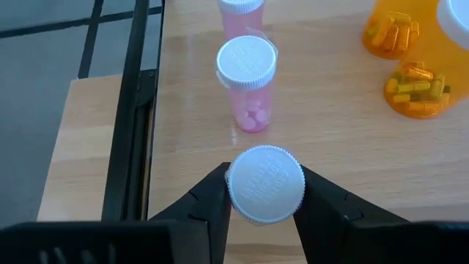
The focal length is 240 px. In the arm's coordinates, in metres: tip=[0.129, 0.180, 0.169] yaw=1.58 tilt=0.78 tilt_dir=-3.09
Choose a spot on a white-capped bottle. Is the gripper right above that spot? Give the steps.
White-capped bottle: at (264, 184)
Going straight down, the gripper lands at: (258, 175)
Gap right in the image ≈ 0.001 m
Gap up in the image ≈ -0.009 m
Image right, in the arm's axes = (cos(yaw), sin(yaw)) = (cos(1.58), sin(1.58)) = (-0.009, 1.000)
Image up, in the arm's axes = (-sin(yaw), cos(yaw)) = (-1.000, -0.009)
Move = gap right · image right + gap up · image up = 0.001 · (-0.009, 1.000) + (-0.009) · (-1.000, -0.009) = (0.009, 0.001) m
Goal = tip + move = (0.129, 0.180) + (0.009, 0.001) = (0.138, 0.181) m
Length of the move = √(0.009² + 0.001²) = 0.009 m
Lined up (within 0.02 m)? 0.009 < 0.02, so yes
